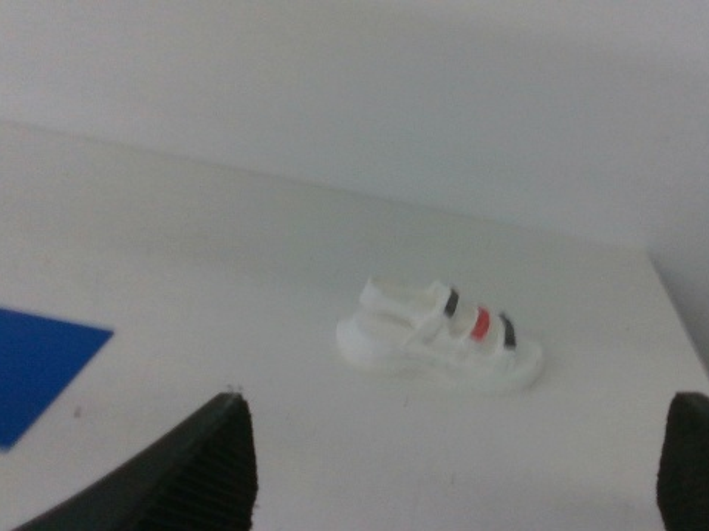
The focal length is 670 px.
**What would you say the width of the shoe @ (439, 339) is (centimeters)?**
5.6 centimeters.

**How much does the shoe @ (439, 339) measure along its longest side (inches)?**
5.1 inches.

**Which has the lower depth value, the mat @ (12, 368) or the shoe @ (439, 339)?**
The mat.

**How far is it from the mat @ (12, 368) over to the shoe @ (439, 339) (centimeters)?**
23.3 centimeters.

